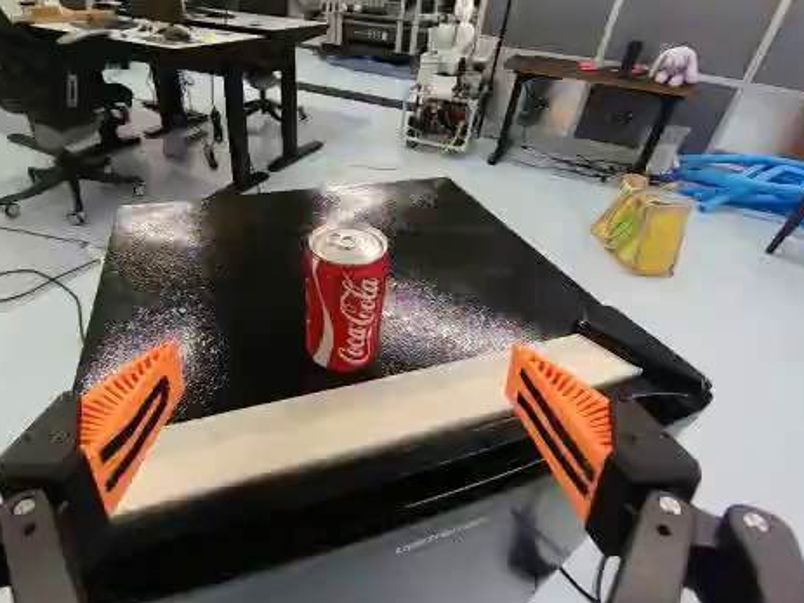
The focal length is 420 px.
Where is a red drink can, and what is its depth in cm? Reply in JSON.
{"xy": [346, 299], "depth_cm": 28.0}
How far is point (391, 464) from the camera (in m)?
0.276
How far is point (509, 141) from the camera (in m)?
3.291
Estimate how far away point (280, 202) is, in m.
0.556
